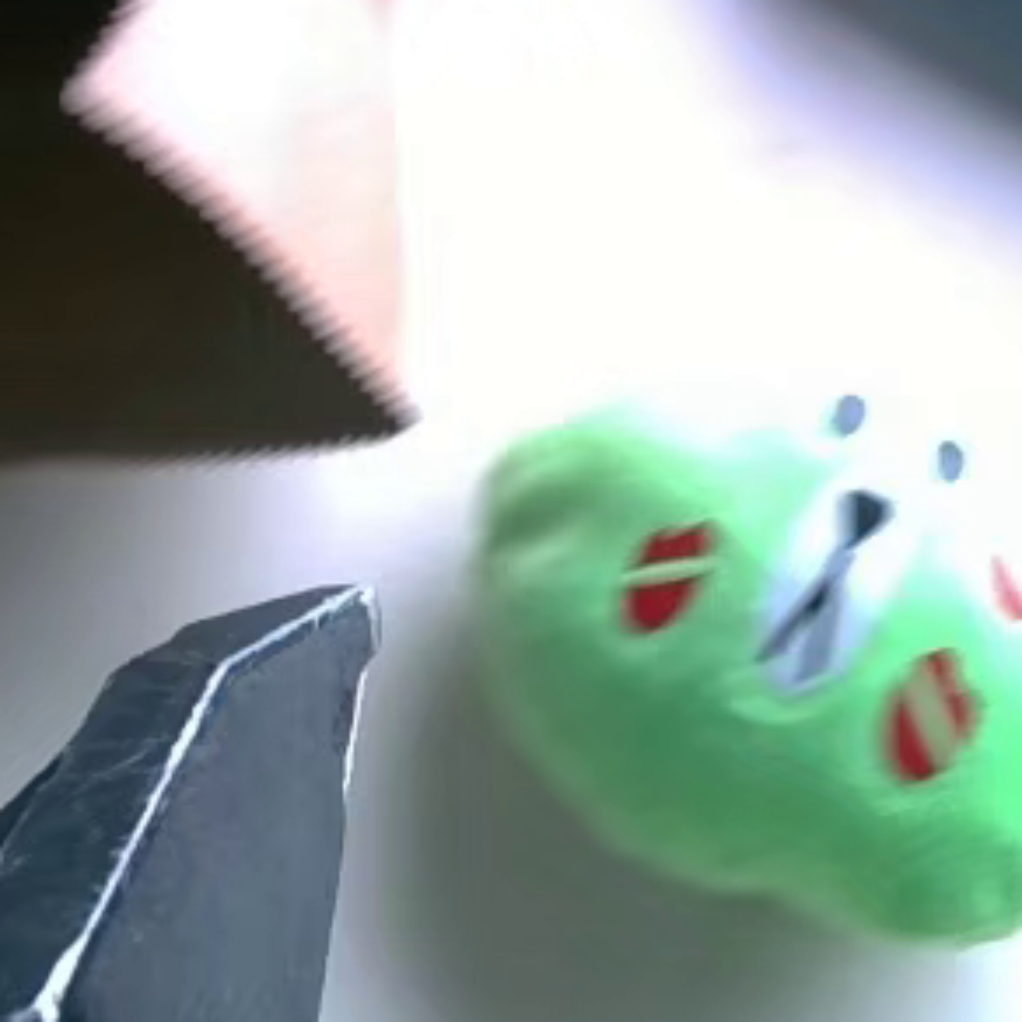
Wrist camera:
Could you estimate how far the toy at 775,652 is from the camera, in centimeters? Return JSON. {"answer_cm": 16.2}
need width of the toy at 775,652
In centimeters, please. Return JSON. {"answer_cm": 6.4}
